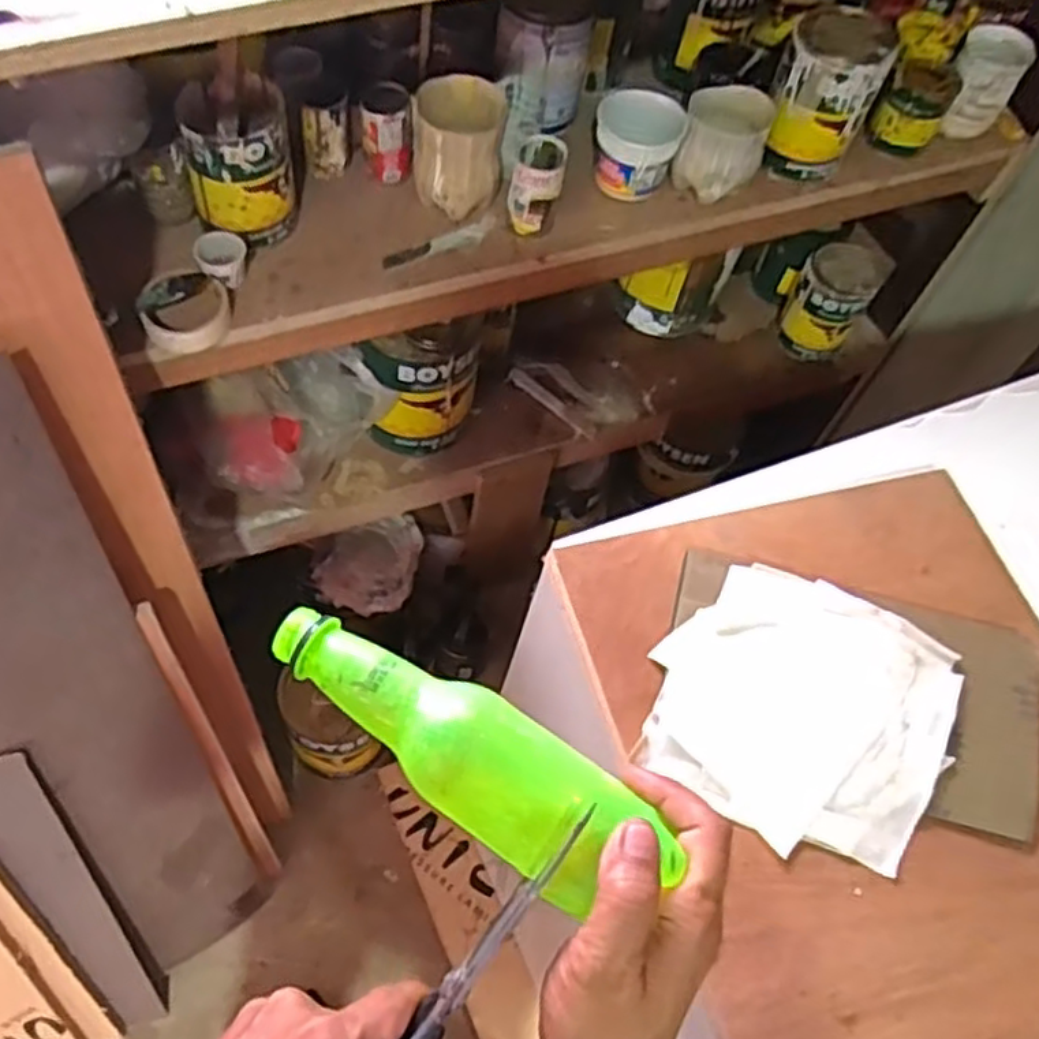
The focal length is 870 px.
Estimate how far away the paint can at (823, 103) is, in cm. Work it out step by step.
Endpoints: (854, 9), (800, 179)
True size ≈ 19.6 cm
Apparent size = √((854 - 800)² + (179 - 9)²) = 178 px
Distance from the camera = focal length × true size / apparent size = 870 × 19.6 / 178 = 95.8 cm
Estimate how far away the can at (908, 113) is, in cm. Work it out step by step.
Endpoints: (934, 64), (890, 153)
True size ≈ 11.3 cm
Apparent size = √((934 - 890)² + (153 - 64)²) = 99 px
Distance from the camera = focal length × true size / apparent size = 870 × 11.3 / 99 = 99.3 cm
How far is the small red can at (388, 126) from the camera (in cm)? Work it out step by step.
Endpoints: (385, 80), (387, 185)
True size ≈ 11.3 cm
Apparent size = √((387 - 385)² + (185 - 80)²) = 105 px
Distance from the camera = focal length × true size / apparent size = 870 × 11.3 / 105 = 93.6 cm
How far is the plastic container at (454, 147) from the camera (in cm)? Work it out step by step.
Endpoints: (460, 73), (460, 221)
True size ≈ 15.4 cm
Apparent size = 221 - 73 = 148 px
Distance from the camera = focal length × true size / apparent size = 870 × 15.4 / 148 = 90.5 cm
